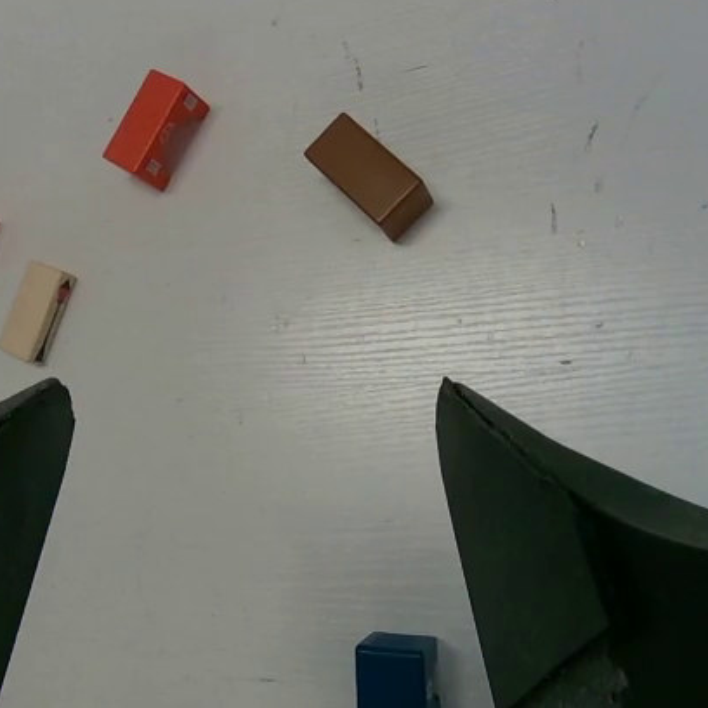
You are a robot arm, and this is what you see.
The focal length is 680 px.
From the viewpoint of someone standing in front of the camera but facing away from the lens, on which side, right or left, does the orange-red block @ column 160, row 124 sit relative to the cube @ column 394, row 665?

left

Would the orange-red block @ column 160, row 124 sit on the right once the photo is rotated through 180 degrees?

yes

